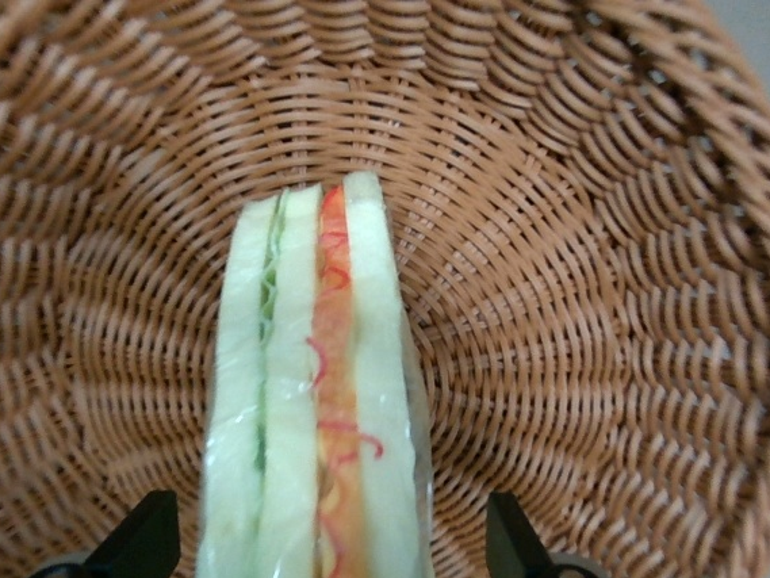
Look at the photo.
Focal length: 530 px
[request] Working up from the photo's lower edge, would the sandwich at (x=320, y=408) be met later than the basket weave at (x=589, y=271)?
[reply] no
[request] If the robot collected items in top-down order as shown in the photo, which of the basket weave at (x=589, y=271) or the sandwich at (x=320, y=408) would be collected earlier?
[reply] the basket weave
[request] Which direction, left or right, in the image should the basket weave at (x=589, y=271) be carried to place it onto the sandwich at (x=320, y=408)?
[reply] left
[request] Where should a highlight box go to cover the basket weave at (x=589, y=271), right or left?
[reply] right
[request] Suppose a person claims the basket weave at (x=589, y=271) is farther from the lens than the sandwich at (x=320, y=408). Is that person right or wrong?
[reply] right
